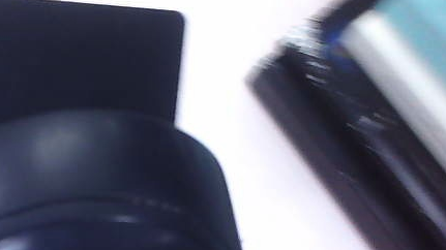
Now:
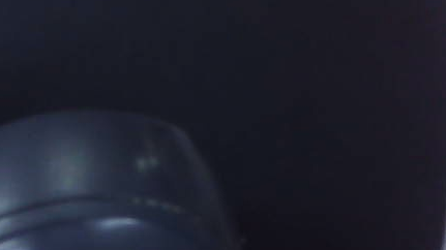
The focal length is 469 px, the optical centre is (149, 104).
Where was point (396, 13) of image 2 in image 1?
[155, 59]
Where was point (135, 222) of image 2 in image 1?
moved
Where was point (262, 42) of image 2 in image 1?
[94, 79]
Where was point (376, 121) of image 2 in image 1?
[148, 108]
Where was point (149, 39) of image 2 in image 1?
[42, 84]
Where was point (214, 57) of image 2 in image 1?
[72, 88]
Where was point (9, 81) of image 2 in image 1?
out of view
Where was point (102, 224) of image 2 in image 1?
moved
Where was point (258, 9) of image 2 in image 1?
[92, 65]
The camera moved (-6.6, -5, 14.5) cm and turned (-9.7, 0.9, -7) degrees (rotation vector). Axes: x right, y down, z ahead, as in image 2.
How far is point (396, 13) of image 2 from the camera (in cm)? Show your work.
Same point in image 1: (155, 59)
Lens distortion: small
Corrected for the turn = (155, 59) rotated by (9.7, -0.9, 7) degrees = (158, -22)
Shift in x = 158 − 396 = -238 px
Pixels from centre = 158 − 149 = 9 px
Depth = (focal length × move right − pixels from centre × move ahead) / shift = (469 × (-6.6) − 9 × 14.5) / (-238) = (-3095.4 − 130.5) / (-238) = -3225.9 / (-238) = 13.6 cm
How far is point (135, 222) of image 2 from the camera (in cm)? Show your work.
Same point in image 1: it moved, so can't triangulate
Depth ≈ 7.3 cm
